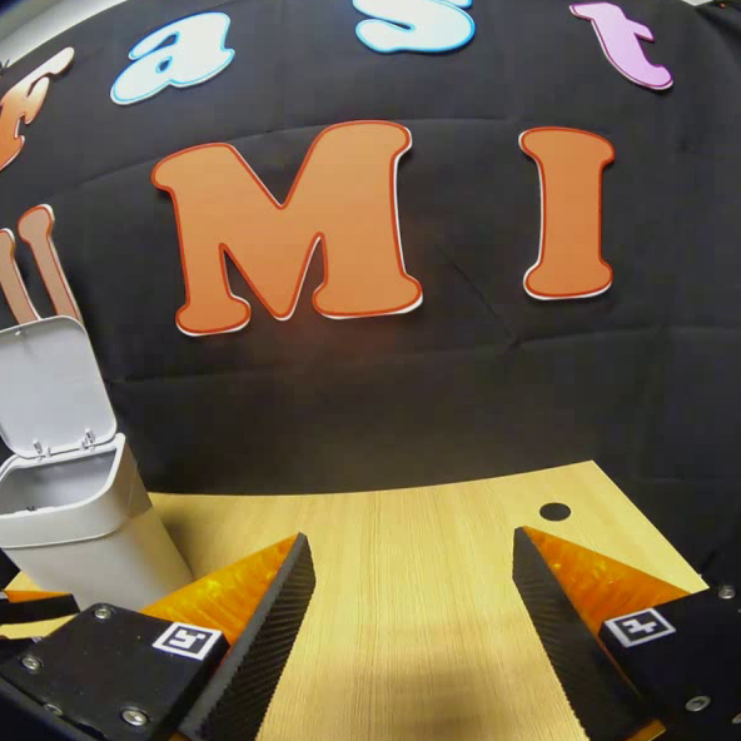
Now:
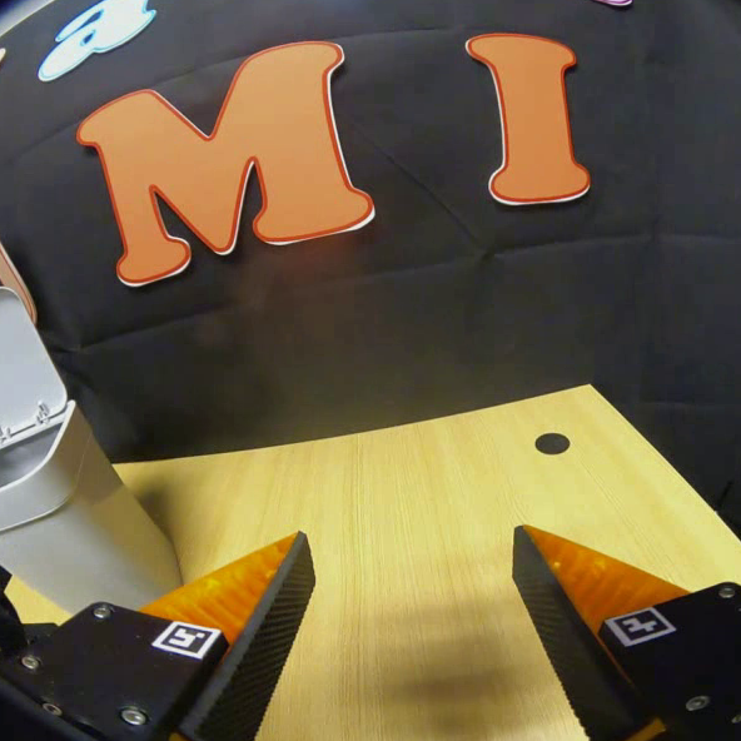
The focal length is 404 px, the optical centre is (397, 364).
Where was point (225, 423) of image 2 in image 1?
[255, 469]
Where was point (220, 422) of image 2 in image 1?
[250, 467]
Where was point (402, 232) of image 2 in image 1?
[443, 316]
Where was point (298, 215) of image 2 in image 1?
[354, 294]
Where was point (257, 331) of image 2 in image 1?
[300, 390]
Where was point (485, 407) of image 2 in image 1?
[495, 475]
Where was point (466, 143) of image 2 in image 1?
[508, 236]
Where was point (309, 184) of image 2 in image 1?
[368, 266]
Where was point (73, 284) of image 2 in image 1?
[127, 319]
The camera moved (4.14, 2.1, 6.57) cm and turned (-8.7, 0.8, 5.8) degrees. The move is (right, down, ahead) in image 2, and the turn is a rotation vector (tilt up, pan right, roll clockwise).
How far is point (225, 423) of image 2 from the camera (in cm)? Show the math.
Same point in image 1: (255, 469)
Lens distortion: too large to triangulate
Estimated depth ~ 63.7 cm
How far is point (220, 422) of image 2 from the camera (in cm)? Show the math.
Same point in image 1: (250, 467)
Lens distortion: too large to triangulate
Estimated depth ~ 63.5 cm
